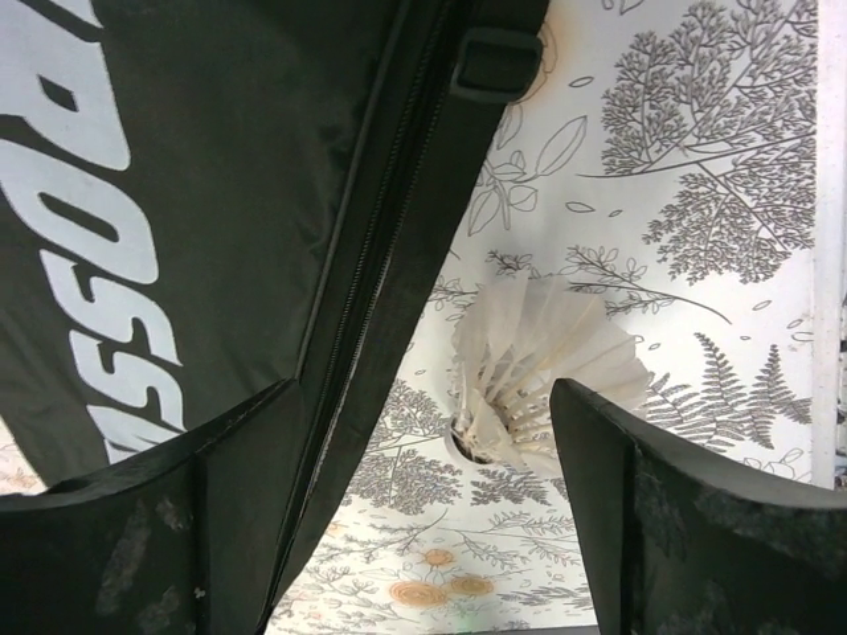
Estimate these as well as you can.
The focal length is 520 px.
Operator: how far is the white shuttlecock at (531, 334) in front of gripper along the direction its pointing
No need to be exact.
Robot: 0.03 metres
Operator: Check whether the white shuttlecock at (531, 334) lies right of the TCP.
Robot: Yep
